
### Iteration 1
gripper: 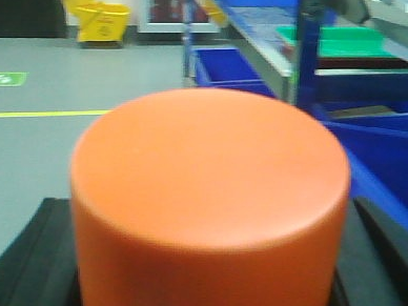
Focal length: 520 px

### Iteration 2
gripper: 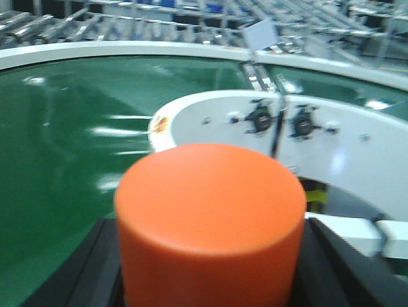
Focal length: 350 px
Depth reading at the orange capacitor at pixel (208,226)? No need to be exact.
8 cm
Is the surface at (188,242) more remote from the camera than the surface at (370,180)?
no
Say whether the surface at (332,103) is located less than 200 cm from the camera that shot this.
yes
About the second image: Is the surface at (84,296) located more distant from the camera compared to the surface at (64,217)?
no
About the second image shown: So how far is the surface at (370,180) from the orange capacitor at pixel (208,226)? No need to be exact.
91 cm
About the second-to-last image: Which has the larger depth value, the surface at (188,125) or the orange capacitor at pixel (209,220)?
the surface at (188,125)
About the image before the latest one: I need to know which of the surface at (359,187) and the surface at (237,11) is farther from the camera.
the surface at (237,11)
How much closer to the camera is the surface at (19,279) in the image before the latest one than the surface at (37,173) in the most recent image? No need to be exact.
44 cm
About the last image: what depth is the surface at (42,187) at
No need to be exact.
52 cm
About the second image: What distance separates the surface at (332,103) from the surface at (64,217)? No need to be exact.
72 cm
